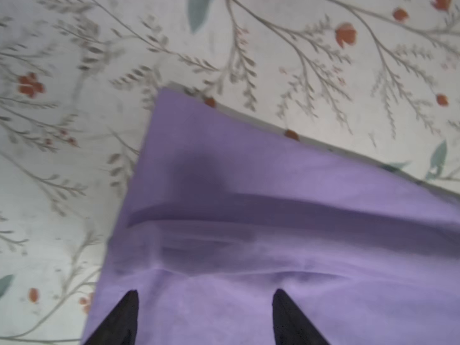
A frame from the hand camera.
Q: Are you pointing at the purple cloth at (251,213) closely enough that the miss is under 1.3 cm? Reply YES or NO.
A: NO
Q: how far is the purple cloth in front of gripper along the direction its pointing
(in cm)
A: 5.1 cm
